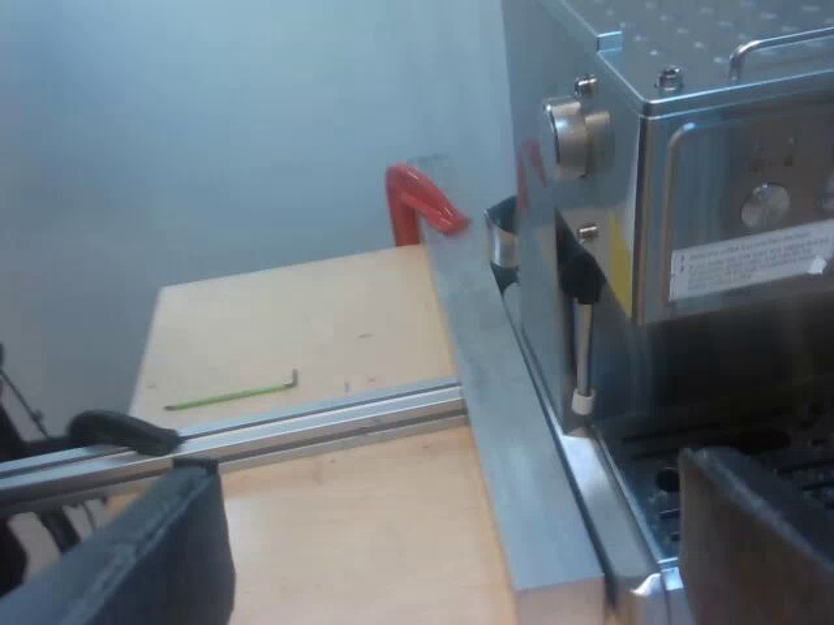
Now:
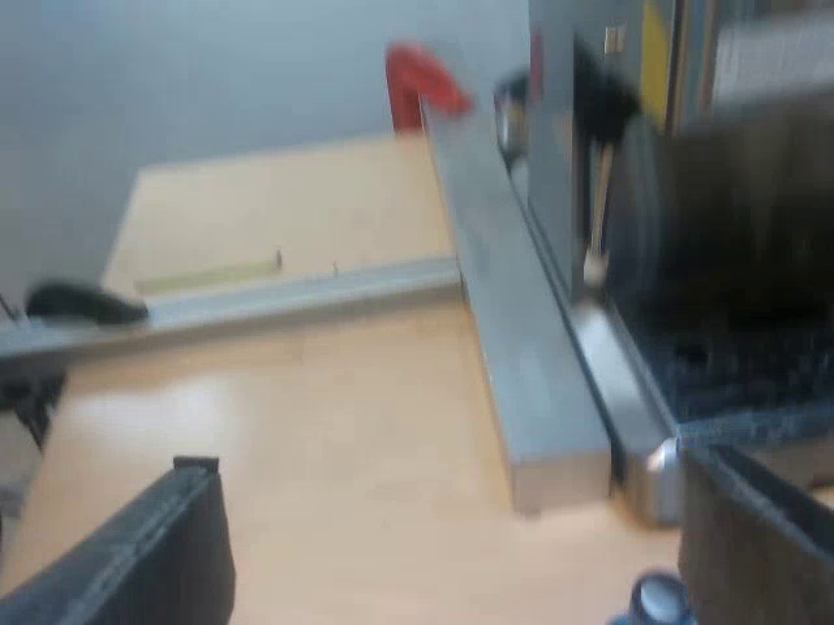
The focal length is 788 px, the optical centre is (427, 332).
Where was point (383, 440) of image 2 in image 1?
[397, 562]
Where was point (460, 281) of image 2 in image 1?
[462, 403]
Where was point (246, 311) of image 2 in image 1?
[267, 437]
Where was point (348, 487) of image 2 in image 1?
[366, 610]
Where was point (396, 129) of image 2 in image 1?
[397, 244]
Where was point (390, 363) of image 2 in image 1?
[400, 484]
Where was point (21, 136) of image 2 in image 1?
[45, 252]
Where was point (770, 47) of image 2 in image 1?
[714, 264]
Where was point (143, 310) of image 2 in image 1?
[175, 437]
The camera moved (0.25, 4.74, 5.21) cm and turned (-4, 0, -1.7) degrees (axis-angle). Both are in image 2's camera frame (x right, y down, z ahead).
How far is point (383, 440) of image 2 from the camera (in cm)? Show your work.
Match in image 1: (397, 562)
Lens distortion: small
Corrected for the turn = (397, 562) rotated by (4, 0, 1.7) degrees = (392, 502)
Parallax in y = 502 - 440 = 62 px
Pixels from centre = 502 - 332 = 170 px
Depth = (focal length * move down - pixels from centre * move ahead) / parallax = (788 * 4.74 - 170 * 5.21) / 62 = (3735.12 - 885.7) / 62 = 2849.42 / 62 = 46.0 cm
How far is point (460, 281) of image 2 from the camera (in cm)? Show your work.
Match in image 1: (462, 403)
Lens distortion: small
Corrected for the turn = (462, 403) rotated by (4, 0, 1.7) degrees = (461, 349)
Parallax in y = 349 - 281 = 68 px
Pixels from centre = 349 - 332 = 17 px
Depth = (focal length * move down - pixels from centre * move ahead) / parallax = (788 * 4.74 - 17 * 5.21) / 68 = (3735.12 - 88.57) / 68 = 3646.55 / 68 = 53.6 cm
